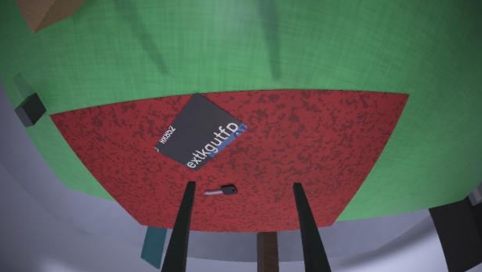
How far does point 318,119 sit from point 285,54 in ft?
0.218

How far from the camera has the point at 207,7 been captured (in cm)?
10.7

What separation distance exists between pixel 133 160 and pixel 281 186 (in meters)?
0.178

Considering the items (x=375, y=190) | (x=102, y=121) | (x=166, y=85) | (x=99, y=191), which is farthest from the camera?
(x=99, y=191)

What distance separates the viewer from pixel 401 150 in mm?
193

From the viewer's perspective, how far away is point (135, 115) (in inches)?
6.45

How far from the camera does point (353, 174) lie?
0.727ft

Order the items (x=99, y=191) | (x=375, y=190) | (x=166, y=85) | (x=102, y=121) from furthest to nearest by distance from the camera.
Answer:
(x=99, y=191)
(x=375, y=190)
(x=102, y=121)
(x=166, y=85)

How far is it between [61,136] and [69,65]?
119mm

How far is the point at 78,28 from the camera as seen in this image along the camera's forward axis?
105 millimetres

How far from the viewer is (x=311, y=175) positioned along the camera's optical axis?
0.222 metres

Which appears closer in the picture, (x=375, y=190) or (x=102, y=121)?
(x=102, y=121)

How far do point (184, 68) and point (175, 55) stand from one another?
0.038 feet

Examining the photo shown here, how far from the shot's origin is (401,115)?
15.8cm

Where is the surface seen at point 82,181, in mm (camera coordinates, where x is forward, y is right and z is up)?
(259, -269, -77)

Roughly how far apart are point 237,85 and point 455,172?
478mm

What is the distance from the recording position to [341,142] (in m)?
0.184

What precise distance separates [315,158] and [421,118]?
137mm

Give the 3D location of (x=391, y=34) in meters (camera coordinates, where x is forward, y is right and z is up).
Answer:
(0.107, 0.114, 0.076)

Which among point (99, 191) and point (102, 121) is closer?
point (102, 121)

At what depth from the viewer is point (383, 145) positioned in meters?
0.186

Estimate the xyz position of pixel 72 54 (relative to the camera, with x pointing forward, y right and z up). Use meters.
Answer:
(0.119, -0.144, 0.070)
